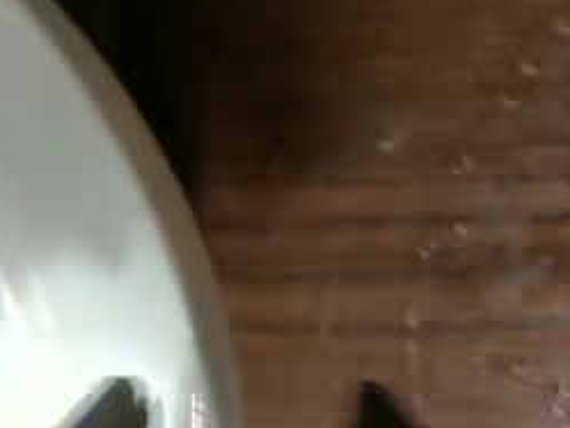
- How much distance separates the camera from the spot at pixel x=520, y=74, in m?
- 0.117 metres
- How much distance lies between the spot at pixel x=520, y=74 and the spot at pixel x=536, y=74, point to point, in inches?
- 0.1 inches
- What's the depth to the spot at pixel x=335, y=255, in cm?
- 13.4 centimetres
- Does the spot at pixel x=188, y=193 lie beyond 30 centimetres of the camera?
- No
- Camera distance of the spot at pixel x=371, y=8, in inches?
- 4.7 inches
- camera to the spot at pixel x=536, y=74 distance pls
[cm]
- 11.6 centimetres
